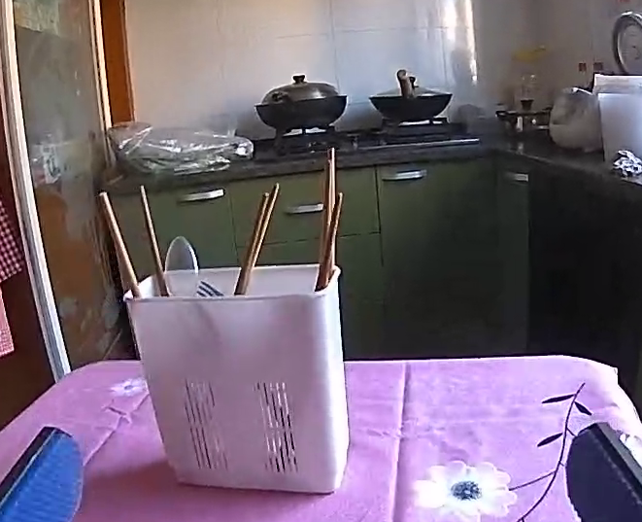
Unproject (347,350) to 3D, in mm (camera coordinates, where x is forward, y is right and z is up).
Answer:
(2057, 91, -308)

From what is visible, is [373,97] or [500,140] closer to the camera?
[500,140]

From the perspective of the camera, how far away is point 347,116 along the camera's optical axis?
231.7 cm

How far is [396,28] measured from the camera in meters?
2.28

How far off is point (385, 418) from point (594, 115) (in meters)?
1.26

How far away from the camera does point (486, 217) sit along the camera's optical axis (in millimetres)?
1941

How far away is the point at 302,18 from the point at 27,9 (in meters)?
1.18

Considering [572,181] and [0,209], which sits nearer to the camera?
[0,209]

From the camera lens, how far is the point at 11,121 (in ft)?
3.94

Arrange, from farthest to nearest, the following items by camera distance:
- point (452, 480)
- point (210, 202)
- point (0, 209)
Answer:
point (210, 202), point (0, 209), point (452, 480)

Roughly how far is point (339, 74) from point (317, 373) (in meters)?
2.09

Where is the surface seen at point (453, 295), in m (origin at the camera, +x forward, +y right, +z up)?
(2.018, 0.452, -0.116)

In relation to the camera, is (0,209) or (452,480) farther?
(0,209)

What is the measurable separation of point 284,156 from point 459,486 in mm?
1615

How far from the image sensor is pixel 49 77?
1.48 metres

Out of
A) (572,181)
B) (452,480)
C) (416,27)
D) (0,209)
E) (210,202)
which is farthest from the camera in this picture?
(416,27)

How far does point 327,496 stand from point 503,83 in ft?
7.54

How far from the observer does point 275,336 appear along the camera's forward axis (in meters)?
0.38

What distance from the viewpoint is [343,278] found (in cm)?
197.6

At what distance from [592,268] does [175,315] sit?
3.891ft

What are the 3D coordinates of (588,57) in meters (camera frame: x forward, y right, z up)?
(1.954, 0.978, 0.746)

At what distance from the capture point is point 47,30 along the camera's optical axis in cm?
146.2

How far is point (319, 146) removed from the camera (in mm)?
2046
